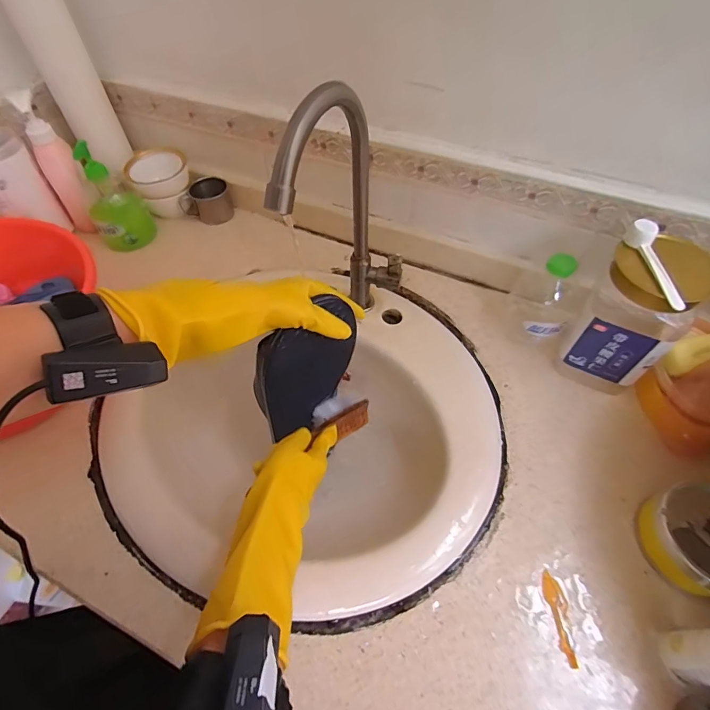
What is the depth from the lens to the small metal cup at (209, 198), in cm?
72.4
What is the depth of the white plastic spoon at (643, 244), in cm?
41.5
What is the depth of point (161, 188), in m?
0.678
